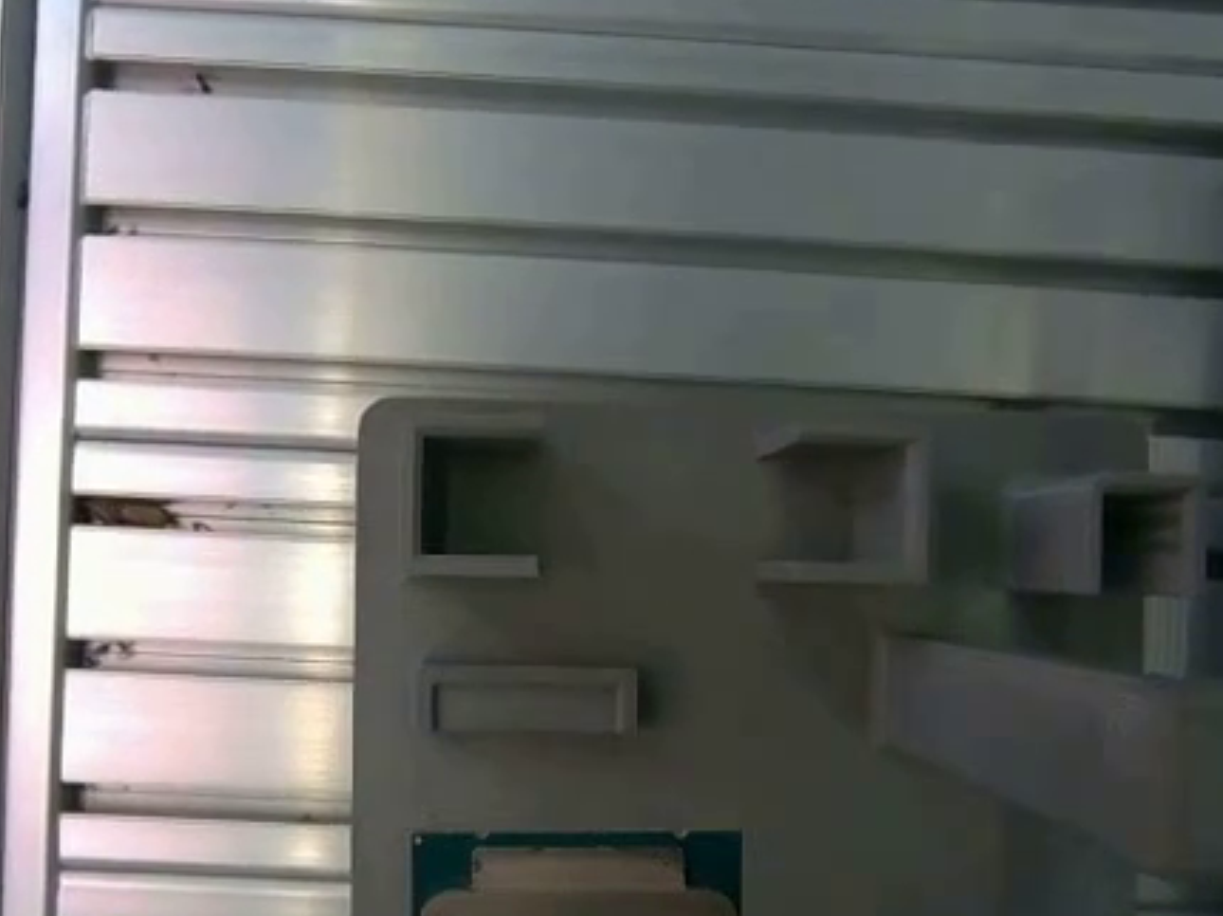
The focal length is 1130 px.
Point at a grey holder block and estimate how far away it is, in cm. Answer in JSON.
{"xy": [1190, 775], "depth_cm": 16.9}
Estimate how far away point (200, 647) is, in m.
0.310
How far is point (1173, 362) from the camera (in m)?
0.314
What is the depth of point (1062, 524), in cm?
27.8
